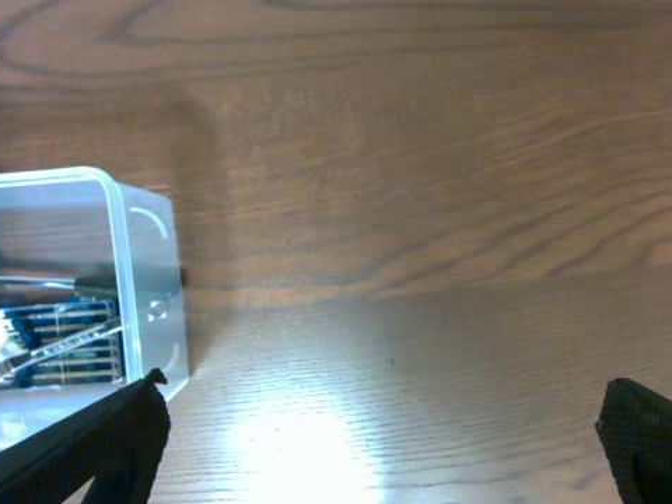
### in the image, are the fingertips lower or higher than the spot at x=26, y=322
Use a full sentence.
The fingertips are lower in the image.

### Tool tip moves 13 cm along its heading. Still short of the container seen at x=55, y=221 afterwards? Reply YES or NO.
YES.

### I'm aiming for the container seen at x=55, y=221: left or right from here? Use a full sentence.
With respect to the fingers, the container seen at x=55, y=221 is located on the left.

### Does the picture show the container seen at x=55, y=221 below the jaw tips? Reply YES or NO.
NO.

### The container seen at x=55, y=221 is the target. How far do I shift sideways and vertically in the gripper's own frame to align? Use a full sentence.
Aligning the claw with the container seen at x=55, y=221 in the end effector's frame takes 28.1 cm to the left and 6.8 cm down.

